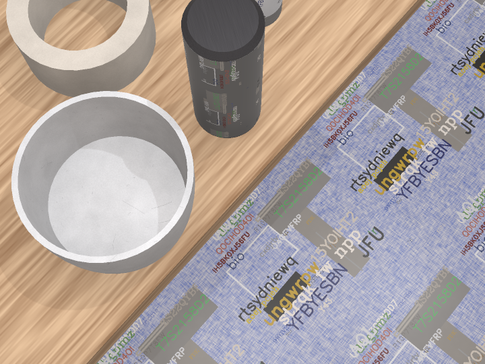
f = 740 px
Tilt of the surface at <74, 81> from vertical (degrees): 0
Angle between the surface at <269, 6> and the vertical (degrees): 0
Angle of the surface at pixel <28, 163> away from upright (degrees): 2
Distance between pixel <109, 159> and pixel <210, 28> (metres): 0.16
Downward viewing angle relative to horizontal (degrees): 71
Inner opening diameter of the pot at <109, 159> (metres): 0.12
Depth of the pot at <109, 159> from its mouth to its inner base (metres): 0.06
